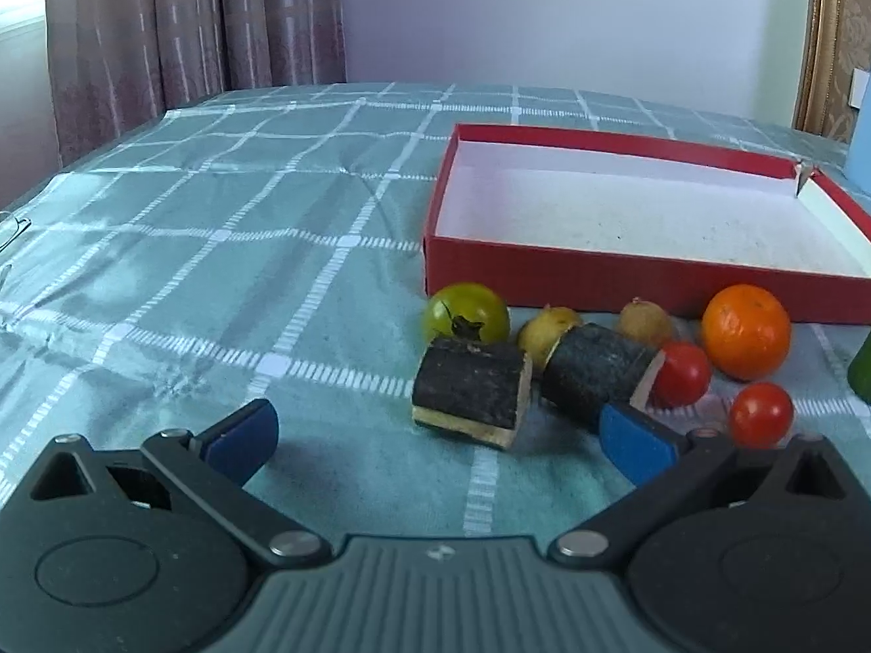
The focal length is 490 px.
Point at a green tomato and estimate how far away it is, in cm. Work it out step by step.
Position in the image: (473, 312)
Edge pixels: (425, 311), (508, 313)
Size in pixels = √((508 − 425)² + (313 − 311)²) = 83 px
Real size ≈ 3.2 cm
Distance = focal length × real size / size in pixels = 490 × 3.2 / 83 = 18.9 cm
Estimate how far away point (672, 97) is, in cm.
100.5
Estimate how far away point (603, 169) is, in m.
0.35
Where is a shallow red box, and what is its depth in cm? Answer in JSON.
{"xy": [583, 220], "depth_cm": 29.4}
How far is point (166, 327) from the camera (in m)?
0.21
